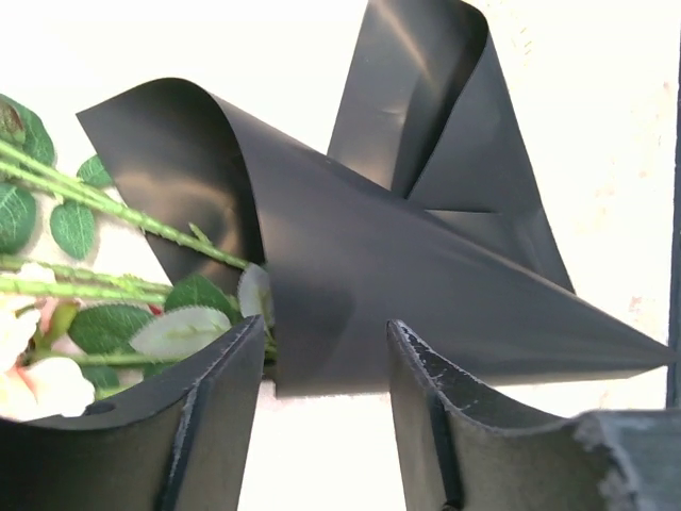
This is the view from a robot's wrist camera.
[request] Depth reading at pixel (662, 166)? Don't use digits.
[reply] Thirty-seven centimetres
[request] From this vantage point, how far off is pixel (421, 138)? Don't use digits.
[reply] Twenty-eight centimetres
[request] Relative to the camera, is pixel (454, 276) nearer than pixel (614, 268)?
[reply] Yes
